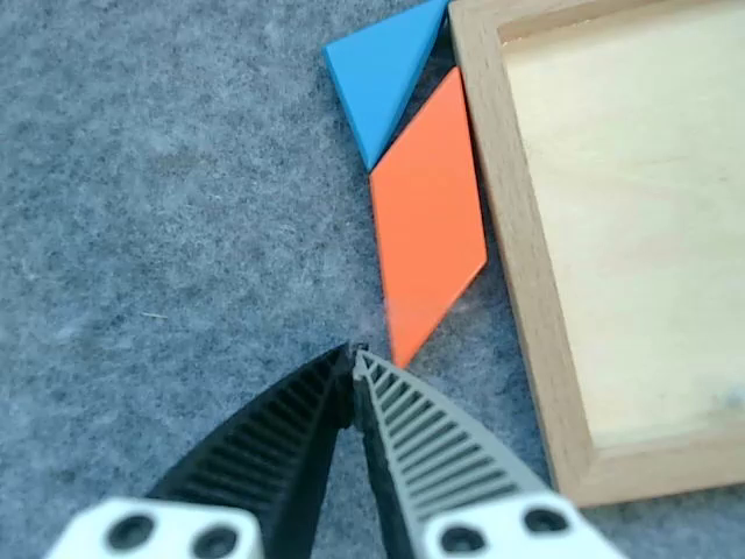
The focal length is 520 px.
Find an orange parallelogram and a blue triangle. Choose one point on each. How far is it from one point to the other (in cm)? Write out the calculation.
Orange parallelogram: pixel (427, 223), depth: about 12.3 cm
Blue triangle: pixel (385, 69), depth: about 12.7 cm
Difference across the image: about 3.9 cm
Depth difference = 12.7 - 12.3 = 0.4 cm
Straight-line distance = sqrt(difference across the image^2 + depth difference^2) = sqrt(3.9^2 + 0.4^2) = 3.9 cm
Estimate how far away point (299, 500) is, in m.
0.09
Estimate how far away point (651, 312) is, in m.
0.12
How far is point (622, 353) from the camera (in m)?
0.12
